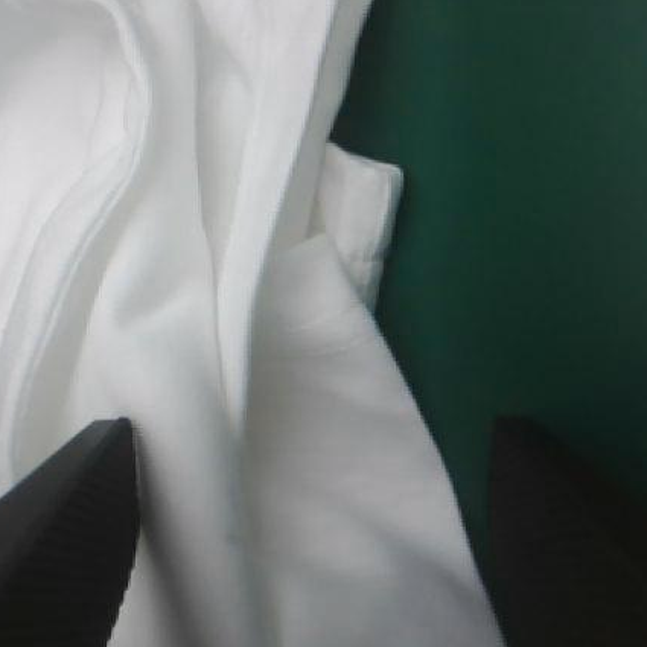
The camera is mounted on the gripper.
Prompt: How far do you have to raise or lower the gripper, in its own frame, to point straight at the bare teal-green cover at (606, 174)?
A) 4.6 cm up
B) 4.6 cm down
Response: A

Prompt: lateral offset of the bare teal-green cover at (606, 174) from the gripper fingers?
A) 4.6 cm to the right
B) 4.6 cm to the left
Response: A

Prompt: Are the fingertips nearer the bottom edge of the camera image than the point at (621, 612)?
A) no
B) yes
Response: A

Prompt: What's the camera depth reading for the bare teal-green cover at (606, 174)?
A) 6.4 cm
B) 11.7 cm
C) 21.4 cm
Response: B

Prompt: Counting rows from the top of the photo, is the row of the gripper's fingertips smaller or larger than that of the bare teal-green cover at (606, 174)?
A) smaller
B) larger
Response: B

